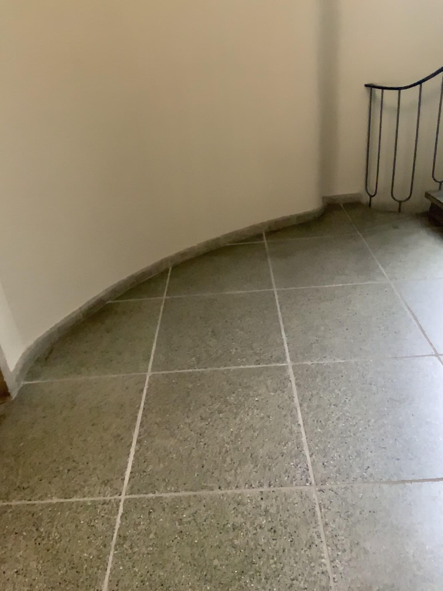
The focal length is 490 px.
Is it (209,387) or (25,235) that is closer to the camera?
(209,387)

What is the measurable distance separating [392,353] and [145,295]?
1.49 meters

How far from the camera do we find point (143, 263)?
10.6 ft

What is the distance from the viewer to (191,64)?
3002mm

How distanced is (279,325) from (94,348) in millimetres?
979

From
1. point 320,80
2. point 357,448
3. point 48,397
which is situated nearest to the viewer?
point 357,448

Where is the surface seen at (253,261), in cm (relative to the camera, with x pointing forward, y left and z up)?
(334, -23, 19)

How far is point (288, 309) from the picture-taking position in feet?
9.04

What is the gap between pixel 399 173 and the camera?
150 inches

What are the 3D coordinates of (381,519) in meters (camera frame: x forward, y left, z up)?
(1.59, -0.52, -0.74)

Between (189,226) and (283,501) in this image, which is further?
(189,226)

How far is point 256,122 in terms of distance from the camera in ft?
11.1

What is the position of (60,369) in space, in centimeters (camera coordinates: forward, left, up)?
(246, 80, -40)

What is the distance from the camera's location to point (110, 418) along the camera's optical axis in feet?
6.91

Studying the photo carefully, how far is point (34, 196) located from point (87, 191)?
367mm

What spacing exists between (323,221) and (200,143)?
119 centimetres

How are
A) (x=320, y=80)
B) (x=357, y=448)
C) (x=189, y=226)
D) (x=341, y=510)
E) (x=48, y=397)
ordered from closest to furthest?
(x=341, y=510), (x=357, y=448), (x=48, y=397), (x=189, y=226), (x=320, y=80)

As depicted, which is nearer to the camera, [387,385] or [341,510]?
[341,510]

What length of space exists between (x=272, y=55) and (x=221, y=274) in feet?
4.85

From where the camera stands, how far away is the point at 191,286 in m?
3.10

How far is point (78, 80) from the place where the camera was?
2.53 metres

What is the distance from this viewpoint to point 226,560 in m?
1.51

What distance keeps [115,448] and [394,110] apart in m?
3.20
